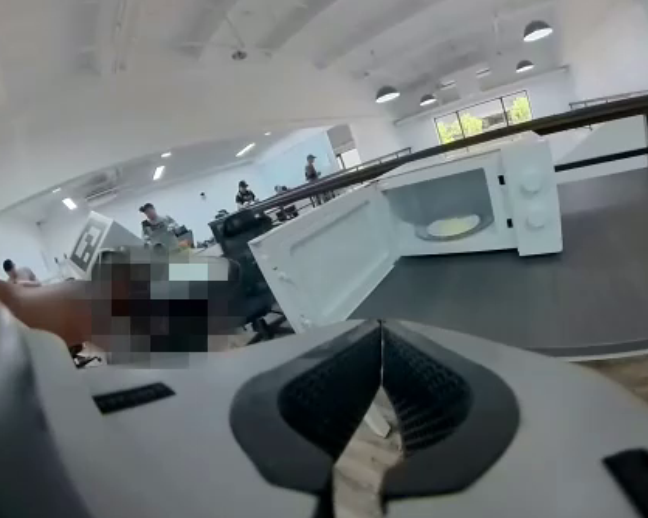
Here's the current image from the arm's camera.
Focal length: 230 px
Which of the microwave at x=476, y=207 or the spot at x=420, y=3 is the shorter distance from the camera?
The microwave at x=476, y=207
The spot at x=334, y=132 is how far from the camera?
Around 574.8 cm
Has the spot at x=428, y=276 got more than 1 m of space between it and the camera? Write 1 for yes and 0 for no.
0
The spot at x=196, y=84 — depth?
Around 308.3 cm
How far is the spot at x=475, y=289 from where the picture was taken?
Around 44.3 cm
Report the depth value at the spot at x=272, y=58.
Around 372.4 cm
